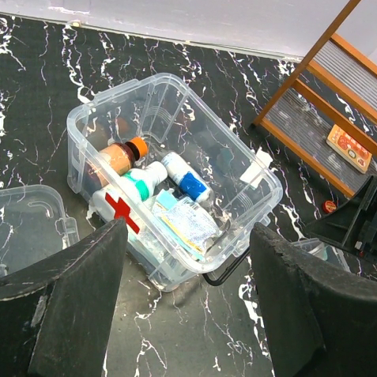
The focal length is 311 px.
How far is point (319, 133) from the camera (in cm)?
64.9
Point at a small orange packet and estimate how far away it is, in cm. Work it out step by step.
Pixel: (350, 148)
Endpoints: (329, 132), (368, 165)
Size in the image = √((368 − 329)² + (165 − 132)²) = 51 px
True size ≈ 10.6 cm
Distance from the camera = focal length × true size / size in the image = 311 × 10.6 / 51 = 64.6 cm
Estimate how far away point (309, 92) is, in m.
0.627
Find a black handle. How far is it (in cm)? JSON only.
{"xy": [224, 274], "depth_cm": 41.5}
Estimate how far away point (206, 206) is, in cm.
46.1
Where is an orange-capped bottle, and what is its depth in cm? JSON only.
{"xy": [123, 154], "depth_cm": 40.2}
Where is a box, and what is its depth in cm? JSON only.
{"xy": [216, 155], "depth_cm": 42.1}
